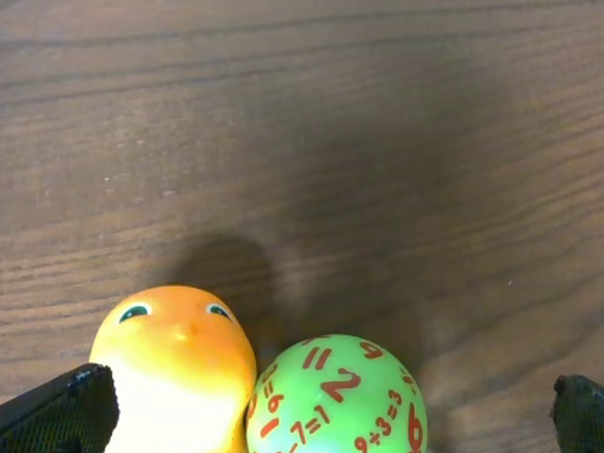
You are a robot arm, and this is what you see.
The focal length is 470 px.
Packing a shelf left to right in the order shown in the photo, does the green numbered ball at pixel (337, 419) go in before or after the yellow duck at pixel (173, 347)?
after
A point further along the ray from the green numbered ball at pixel (337, 419) past the yellow duck at pixel (173, 347) lies on which side of the yellow duck at pixel (173, 347), left or right?
left
